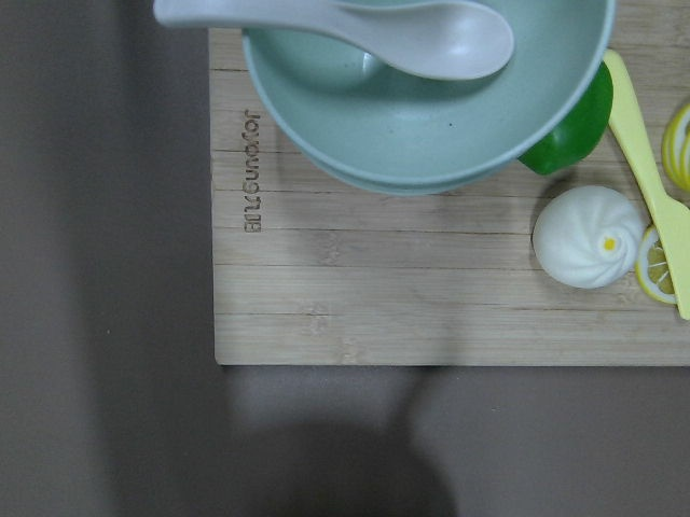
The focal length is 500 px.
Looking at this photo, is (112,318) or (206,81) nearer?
(206,81)

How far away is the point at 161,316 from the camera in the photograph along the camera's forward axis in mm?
315

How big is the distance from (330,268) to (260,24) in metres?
0.15

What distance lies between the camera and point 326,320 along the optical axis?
308 millimetres

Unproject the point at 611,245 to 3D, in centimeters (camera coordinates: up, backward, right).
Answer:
(0.6, -27.0, 14.4)

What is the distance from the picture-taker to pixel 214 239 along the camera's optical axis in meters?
0.30

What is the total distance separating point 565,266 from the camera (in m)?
0.28

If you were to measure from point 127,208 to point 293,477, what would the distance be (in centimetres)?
20.7

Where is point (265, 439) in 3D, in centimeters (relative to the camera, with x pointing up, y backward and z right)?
(-12.2, -33.2, -5.4)

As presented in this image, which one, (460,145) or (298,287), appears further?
(298,287)

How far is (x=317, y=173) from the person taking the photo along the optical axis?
0.29 meters

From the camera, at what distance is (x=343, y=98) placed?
0.23 meters

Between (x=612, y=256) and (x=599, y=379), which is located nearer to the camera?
(x=612, y=256)

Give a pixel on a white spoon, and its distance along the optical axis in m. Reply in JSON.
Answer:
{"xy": [356, 22], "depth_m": 0.206}

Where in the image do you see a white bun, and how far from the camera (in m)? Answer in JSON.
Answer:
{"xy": [588, 243], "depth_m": 0.272}

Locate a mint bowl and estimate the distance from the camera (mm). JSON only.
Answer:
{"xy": [431, 120], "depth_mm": 234}

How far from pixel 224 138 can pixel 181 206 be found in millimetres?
51

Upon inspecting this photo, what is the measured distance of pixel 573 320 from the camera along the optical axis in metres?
0.32

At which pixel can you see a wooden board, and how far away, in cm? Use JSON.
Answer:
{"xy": [431, 303], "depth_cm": 30.9}

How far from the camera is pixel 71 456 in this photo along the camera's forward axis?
0.33 m

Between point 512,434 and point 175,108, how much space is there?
0.30m
